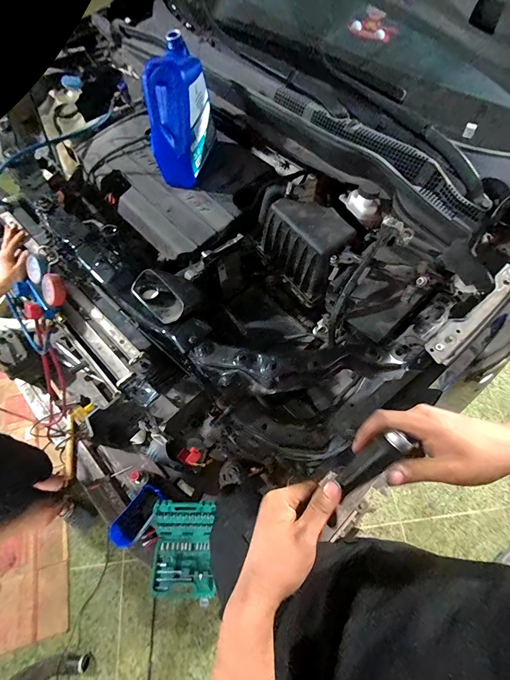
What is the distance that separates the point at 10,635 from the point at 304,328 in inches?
76.46

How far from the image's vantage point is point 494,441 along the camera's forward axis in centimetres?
30.1

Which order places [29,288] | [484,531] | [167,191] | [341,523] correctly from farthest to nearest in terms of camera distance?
[484,531] > [341,523] > [167,191] > [29,288]

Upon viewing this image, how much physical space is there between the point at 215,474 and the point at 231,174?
1.143 m

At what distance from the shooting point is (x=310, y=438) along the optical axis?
76.6cm

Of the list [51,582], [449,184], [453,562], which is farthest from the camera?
[51,582]

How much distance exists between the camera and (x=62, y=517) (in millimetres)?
1611

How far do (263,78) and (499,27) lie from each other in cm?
51.9

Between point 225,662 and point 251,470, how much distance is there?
3.533ft

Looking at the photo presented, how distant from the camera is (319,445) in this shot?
2.478ft

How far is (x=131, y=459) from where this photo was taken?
1.375 meters

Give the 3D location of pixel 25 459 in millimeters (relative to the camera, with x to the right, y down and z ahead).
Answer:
(-967, 504, 1304)

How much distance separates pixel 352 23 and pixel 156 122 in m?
0.593

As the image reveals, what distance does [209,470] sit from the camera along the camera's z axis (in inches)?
51.82

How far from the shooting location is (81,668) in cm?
132.9

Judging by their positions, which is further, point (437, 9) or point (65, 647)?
point (65, 647)

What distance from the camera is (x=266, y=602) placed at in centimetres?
29.2

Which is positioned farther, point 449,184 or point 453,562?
point 449,184

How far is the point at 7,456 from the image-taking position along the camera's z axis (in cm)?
118.3

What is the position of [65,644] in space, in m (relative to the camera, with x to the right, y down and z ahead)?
(-0.851, 1.369, 1.393)

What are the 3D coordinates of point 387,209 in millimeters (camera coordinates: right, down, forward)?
(328, -323, 767)

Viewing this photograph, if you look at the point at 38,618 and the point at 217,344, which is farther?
the point at 38,618

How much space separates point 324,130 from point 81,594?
2.132 metres
